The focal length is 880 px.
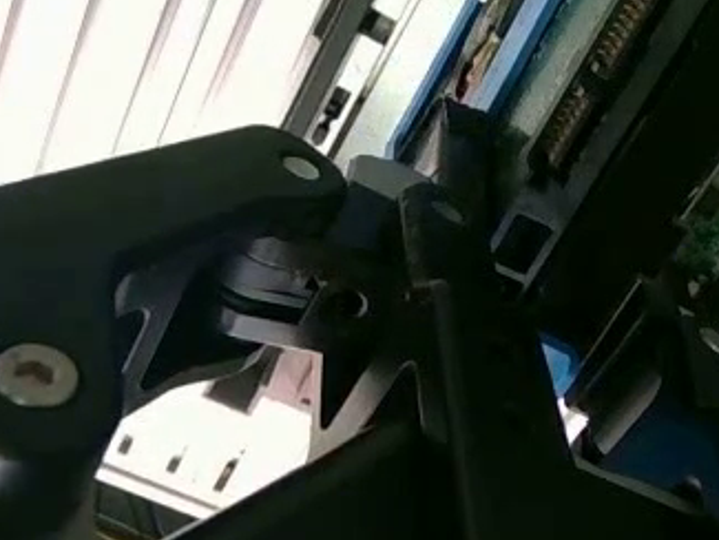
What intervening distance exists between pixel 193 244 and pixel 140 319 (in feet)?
0.033

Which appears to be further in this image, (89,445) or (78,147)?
(78,147)

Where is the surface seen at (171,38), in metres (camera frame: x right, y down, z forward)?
(-0.109, -0.136, 0.529)

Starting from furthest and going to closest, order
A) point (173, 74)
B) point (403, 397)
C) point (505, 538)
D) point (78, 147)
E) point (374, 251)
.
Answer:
point (78, 147) → point (173, 74) → point (374, 251) → point (403, 397) → point (505, 538)

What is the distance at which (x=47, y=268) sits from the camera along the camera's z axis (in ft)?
0.271

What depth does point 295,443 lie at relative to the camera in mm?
693

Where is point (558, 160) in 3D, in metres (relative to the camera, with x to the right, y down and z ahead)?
(0.030, -0.017, 0.130)

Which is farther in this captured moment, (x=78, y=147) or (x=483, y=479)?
(x=78, y=147)

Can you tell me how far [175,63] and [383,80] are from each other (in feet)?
0.735

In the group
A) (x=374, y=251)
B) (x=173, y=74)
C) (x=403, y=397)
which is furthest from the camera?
(x=173, y=74)

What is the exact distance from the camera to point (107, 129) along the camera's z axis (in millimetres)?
568

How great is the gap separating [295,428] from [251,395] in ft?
0.227

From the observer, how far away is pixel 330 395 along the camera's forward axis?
0.358ft

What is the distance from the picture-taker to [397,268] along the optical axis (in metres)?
0.117

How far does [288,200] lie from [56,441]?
1.87 inches

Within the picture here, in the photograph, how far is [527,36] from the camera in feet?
0.535

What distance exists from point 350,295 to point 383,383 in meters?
0.019

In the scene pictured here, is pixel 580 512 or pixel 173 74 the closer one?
pixel 580 512

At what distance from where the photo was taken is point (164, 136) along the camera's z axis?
22.23 inches

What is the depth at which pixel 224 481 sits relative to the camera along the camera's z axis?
727 millimetres

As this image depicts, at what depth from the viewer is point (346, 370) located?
0.111 metres

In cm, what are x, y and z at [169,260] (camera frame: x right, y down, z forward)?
(-1.9, -0.1, 9.3)

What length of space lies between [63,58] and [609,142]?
48.4 centimetres
